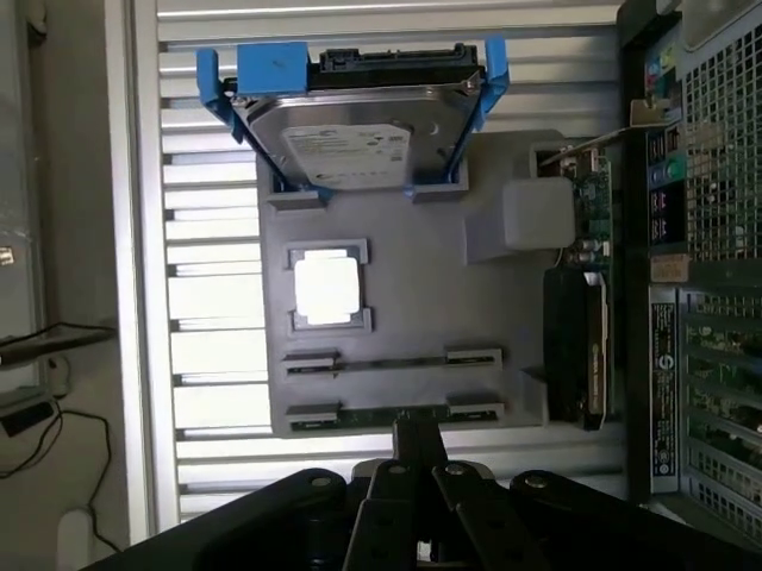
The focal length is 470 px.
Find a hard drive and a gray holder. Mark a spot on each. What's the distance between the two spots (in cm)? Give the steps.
Hard drive: at (351, 136), depth ≈ 21.8 cm
Gray holder: at (488, 309), depth ≈ 32.6 cm
Gap in the image plane ≈ 12.3 cm
Depth gap = 32.6 - 21.8 = 10.8 cm
Total distance = √(gap in the image plane² + depth gap²) = √(12.3² + 10.8²) = 16.4 cm
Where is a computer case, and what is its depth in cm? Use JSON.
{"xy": [703, 394], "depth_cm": 29.3}
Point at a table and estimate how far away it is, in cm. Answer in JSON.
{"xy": [216, 358], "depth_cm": 33.7}
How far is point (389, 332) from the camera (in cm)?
32.7
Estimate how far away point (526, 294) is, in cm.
32.5
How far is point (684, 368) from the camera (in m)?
0.31
